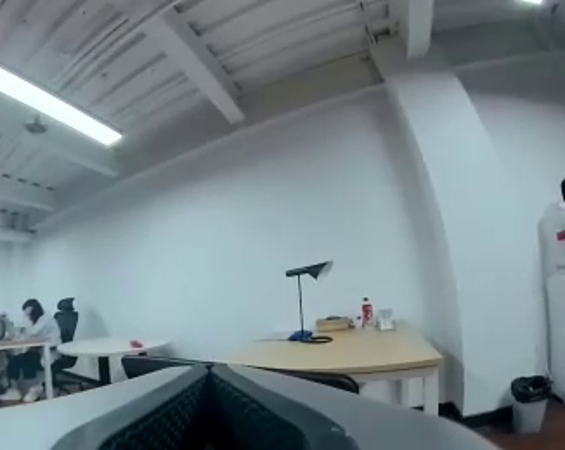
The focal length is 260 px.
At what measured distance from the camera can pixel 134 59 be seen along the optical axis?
5.689ft

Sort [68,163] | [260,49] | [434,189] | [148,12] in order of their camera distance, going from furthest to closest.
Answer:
[68,163] > [260,49] > [434,189] > [148,12]

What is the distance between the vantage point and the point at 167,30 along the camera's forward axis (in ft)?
4.407

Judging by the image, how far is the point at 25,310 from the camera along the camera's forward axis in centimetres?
194.3

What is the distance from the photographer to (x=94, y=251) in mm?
2835

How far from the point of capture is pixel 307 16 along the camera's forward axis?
180.7cm

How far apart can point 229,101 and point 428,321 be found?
237.2 centimetres

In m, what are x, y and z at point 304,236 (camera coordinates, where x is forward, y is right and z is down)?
(2.201, 0.180, 0.092)

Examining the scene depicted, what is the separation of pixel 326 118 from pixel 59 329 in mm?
3803

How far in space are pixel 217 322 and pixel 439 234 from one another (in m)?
1.936

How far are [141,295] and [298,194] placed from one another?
1.986m

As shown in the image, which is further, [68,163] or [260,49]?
[68,163]

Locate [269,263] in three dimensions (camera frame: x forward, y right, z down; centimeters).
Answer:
(223.3, -10.5, 33.2)

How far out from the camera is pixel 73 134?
87.74 inches

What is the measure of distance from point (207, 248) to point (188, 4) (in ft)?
6.727

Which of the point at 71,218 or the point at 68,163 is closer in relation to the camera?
the point at 68,163

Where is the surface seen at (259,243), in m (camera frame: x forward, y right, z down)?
(2.290, -0.200, 0.158)

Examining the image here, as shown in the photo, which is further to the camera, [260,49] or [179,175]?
[179,175]

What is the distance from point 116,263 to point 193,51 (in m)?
2.473

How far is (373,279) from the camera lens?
2009 mm

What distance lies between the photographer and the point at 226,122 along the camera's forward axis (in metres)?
2.486

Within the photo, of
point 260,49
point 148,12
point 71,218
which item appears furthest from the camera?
point 71,218

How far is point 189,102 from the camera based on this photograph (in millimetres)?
2420
